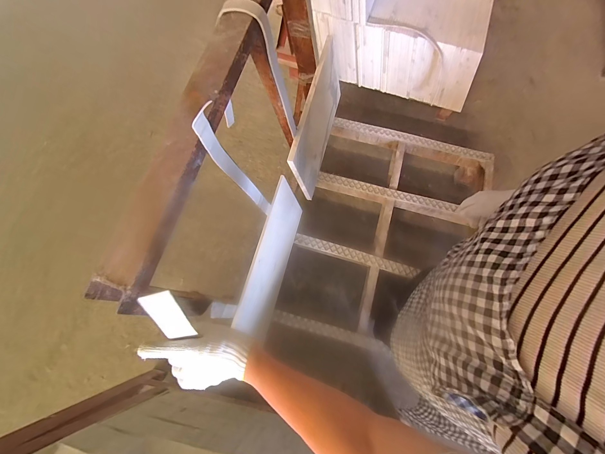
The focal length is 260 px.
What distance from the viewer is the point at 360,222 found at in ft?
4.068

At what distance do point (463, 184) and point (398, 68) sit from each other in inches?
24.91

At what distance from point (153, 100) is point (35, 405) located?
1.555m

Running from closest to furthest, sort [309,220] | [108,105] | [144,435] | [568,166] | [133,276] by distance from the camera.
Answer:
[568,166] < [133,276] < [144,435] < [309,220] < [108,105]

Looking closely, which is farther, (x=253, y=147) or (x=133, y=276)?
(x=253, y=147)

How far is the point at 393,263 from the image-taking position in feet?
3.418

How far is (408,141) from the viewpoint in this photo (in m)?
1.213

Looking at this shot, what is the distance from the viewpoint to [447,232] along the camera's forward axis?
123.4 centimetres

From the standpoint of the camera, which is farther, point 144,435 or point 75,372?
point 75,372

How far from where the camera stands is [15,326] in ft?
3.745

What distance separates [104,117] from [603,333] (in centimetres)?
188.6

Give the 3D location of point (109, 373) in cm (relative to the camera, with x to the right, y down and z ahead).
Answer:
(-79.6, 60.7, 106.1)

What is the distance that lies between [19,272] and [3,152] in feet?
2.275

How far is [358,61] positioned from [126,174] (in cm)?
129.7

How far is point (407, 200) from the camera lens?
3.663 feet

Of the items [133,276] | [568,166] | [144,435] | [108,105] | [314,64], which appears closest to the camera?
[568,166]

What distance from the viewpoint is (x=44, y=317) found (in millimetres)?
1130

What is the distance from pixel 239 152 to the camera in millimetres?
1408

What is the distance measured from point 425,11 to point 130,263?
1.375 m

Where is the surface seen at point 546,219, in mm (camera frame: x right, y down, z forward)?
(176, -5, 186)

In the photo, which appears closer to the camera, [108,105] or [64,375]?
[64,375]

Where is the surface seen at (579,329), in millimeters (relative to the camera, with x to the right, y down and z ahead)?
(164, 61, 152)

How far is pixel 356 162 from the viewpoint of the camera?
141.0 centimetres
